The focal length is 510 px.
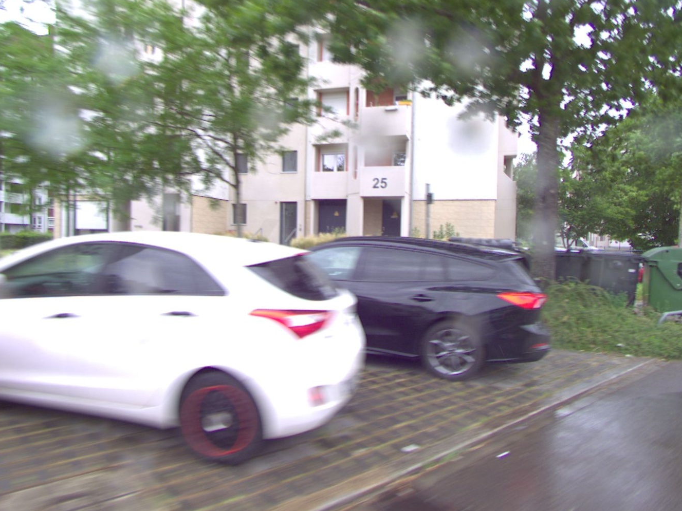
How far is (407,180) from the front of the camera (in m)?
23.2

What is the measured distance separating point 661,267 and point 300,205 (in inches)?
716

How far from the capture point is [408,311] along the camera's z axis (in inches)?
224

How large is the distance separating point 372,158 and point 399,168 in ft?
8.82

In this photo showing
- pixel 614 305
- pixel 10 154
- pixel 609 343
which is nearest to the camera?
pixel 609 343

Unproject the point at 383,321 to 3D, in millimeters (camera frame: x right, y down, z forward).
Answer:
(456, 701, 5698)

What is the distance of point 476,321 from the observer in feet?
18.4

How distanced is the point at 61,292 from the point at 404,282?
3.47 meters

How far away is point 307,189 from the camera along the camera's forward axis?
26.1 m

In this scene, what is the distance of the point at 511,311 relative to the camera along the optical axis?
18.0 ft

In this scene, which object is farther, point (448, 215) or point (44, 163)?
point (448, 215)

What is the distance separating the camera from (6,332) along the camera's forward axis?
3.69 metres

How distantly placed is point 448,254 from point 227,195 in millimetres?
22750

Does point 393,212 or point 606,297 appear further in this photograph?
point 393,212

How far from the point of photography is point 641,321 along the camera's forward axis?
8235mm

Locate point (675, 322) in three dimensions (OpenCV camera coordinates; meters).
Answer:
(5.74, 1.11, 9.19)

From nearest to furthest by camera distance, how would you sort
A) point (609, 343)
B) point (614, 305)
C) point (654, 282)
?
point (609, 343), point (614, 305), point (654, 282)

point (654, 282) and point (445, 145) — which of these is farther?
point (445, 145)

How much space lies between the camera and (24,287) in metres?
3.82

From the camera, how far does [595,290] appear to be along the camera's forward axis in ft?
29.0

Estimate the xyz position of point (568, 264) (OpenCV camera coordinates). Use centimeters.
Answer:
(447, 17, 1040)

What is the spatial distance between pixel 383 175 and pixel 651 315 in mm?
15624

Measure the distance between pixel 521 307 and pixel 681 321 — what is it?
606 centimetres
